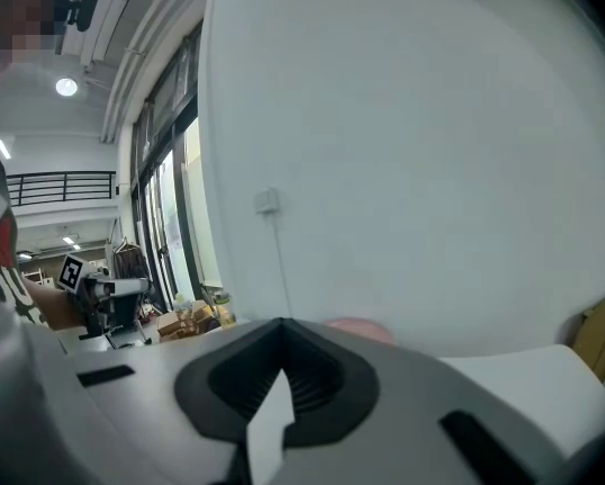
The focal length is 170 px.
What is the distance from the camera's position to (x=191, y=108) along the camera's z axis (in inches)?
47.04

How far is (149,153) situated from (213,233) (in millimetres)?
2292

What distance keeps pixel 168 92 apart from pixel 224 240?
3.07 meters

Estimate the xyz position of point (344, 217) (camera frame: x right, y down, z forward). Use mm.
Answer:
(127, -73, 501)

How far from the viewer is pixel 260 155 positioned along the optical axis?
1.961 ft

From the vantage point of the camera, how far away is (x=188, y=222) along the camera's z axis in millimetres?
1462

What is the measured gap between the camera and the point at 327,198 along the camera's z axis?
0.51 meters

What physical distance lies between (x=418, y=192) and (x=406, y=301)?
11.89 inches

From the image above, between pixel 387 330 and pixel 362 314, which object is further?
pixel 362 314

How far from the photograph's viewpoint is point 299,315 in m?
0.63

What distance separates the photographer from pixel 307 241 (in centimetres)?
56.9

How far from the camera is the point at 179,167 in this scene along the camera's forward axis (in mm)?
1403

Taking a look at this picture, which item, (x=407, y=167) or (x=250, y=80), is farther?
(x=250, y=80)

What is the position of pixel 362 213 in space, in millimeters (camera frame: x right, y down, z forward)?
(174, -83, 475)

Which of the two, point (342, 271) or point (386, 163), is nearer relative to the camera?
point (386, 163)

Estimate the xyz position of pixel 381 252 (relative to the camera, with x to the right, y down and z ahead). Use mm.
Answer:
(226, 30, 467)

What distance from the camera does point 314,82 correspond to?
1.483 ft

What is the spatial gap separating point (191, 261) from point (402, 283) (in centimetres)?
172.1

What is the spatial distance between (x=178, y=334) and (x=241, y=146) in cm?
91.6

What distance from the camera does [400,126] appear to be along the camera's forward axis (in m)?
0.38

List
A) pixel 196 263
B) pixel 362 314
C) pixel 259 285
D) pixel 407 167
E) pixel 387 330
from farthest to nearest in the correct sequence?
pixel 196 263 → pixel 259 285 → pixel 362 314 → pixel 387 330 → pixel 407 167

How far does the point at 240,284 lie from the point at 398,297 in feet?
2.11

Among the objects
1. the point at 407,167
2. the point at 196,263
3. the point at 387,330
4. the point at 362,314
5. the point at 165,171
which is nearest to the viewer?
the point at 407,167
